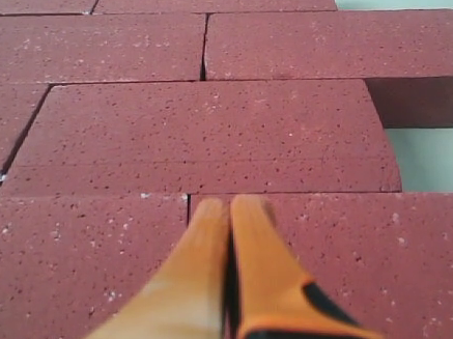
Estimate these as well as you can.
Tell me how much farther the gripper must advance to line up with the brick at 433,75. (Unit: inches) Round it. Write numbers in words.
Eleven inches

Is the gripper more to the left than the brick at 433,75 is? True or false?
True

